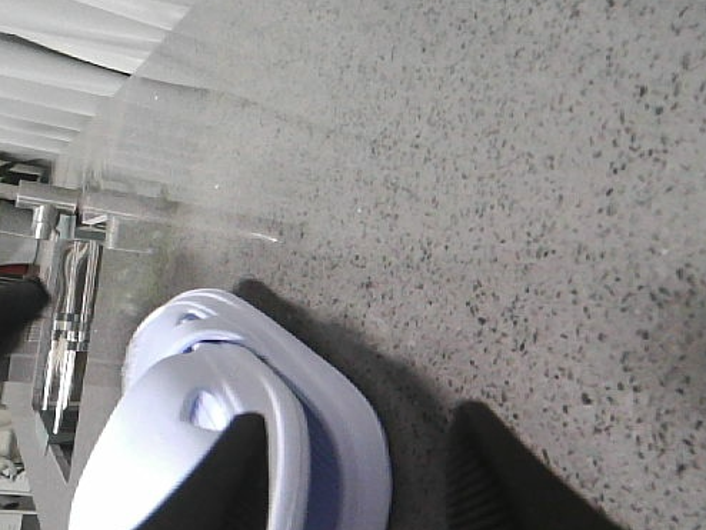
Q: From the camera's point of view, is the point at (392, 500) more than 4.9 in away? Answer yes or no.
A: yes
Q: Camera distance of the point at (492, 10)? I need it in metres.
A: 0.249 m
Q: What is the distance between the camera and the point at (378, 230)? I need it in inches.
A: 11.6 in
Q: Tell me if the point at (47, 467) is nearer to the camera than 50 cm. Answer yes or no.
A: no
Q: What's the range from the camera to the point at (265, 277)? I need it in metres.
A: 0.399 m
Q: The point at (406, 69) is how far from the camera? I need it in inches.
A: 11.6 in
